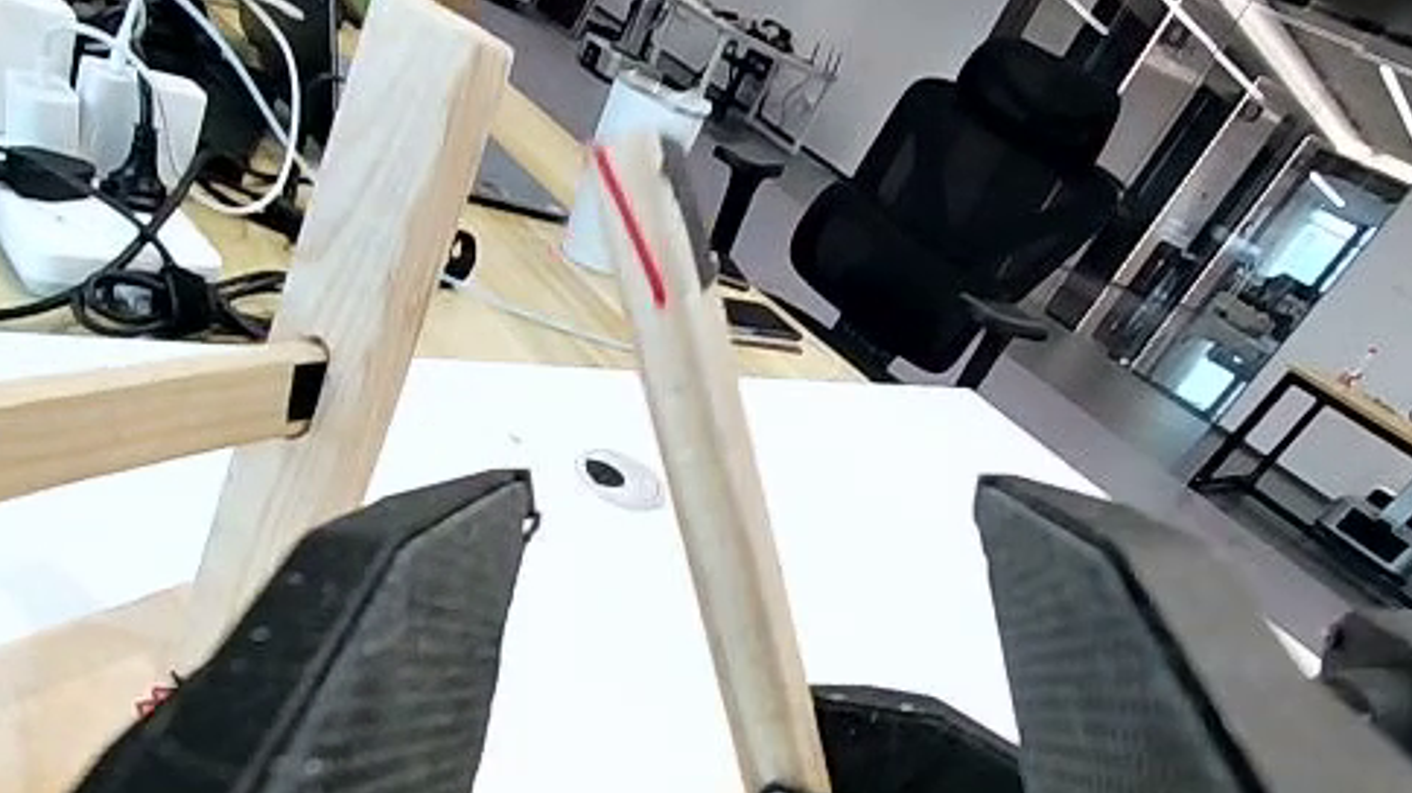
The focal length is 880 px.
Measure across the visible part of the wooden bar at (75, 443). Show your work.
True size ≈ 2.3 cm
Opposite edges: (65, 376), (81, 480)
Size in pixels = √((81 − 65)² + (480 − 376)²) = 105 px
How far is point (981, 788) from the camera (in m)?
0.168
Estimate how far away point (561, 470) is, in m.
0.521
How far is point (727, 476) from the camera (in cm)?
13.5
